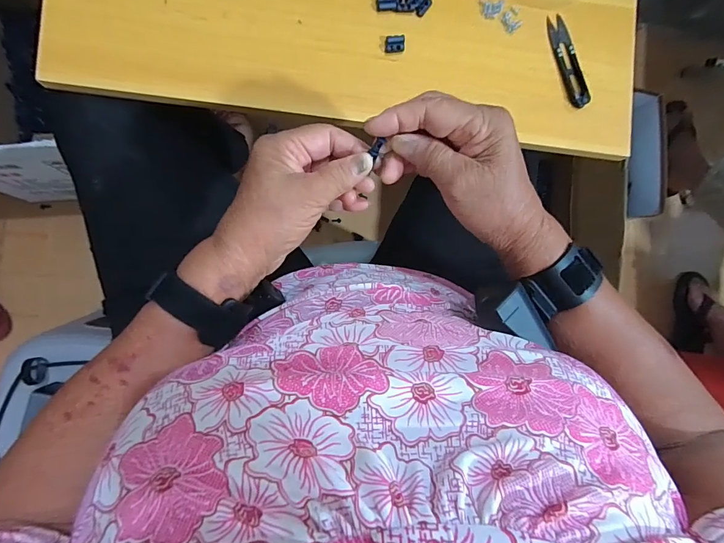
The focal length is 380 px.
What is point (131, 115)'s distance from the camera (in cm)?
37.9

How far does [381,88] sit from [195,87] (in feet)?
0.581

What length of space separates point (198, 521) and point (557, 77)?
49.1cm

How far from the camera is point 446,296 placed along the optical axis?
1.065ft

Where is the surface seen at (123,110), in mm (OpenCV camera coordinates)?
(-230, -155, 374)

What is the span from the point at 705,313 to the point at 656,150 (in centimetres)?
41.5

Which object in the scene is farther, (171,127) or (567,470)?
(171,127)

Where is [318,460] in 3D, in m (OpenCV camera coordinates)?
(-0.019, 0.082, 0.165)

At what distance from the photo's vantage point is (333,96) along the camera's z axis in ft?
1.259

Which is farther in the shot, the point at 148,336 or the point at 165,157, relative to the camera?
the point at 165,157

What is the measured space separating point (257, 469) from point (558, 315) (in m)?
0.229

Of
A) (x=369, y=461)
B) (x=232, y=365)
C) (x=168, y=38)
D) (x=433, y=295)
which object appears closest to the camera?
(x=369, y=461)

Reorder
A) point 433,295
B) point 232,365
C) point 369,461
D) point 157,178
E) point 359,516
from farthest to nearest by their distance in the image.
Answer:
point 157,178 → point 433,295 → point 232,365 → point 369,461 → point 359,516

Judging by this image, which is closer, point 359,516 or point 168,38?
point 359,516

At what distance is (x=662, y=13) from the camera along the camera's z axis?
928mm

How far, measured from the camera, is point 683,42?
3.126 feet

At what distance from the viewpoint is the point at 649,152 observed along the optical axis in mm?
887

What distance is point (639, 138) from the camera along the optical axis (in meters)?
0.910

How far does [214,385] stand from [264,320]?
0.318 feet

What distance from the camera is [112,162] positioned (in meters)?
0.369

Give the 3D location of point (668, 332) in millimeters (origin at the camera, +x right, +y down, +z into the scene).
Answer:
(805, 163, 1003)

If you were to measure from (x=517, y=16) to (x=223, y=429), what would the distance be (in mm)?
472

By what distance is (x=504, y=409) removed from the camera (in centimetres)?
19.1
